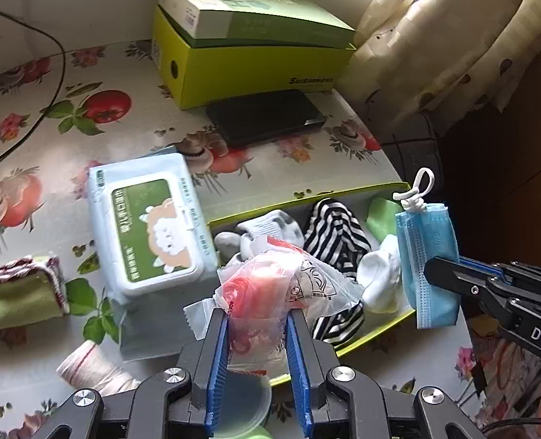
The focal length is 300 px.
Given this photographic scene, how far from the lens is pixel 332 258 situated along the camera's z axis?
0.964 feet

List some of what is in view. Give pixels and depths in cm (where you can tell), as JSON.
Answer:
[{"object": "rolled green towel", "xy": [15, 295], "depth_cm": 17.2}, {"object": "shallow yellow-green box", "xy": [305, 197]}, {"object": "wet wipes pack", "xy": [148, 233], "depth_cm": 20.5}, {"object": "white rolled cloth", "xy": [92, 368], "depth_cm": 16.6}, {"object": "large green box", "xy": [252, 49], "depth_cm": 32.1}, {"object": "black phone", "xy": [266, 114], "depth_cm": 38.6}]

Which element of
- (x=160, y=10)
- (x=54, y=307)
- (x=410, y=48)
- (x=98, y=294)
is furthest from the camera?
(x=410, y=48)

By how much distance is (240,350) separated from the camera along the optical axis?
0.394 feet

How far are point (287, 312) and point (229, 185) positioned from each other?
23.0 centimetres

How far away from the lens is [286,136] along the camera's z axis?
39.2cm

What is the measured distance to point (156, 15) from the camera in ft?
1.060

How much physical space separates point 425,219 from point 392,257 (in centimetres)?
12.6

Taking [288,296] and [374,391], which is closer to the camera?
[374,391]

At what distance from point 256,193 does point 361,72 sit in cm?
31.7

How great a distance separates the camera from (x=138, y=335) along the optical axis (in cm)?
19.6

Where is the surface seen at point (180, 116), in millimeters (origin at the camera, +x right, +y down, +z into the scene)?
(-114, -134, 353)

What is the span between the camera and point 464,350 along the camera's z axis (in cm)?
33.2

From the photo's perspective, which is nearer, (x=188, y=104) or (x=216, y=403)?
(x=216, y=403)

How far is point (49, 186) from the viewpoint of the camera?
255 millimetres

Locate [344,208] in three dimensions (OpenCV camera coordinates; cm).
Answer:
(7.8, -1.2, 30.9)

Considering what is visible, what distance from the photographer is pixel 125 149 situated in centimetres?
30.6

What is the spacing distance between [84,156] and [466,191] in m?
1.083
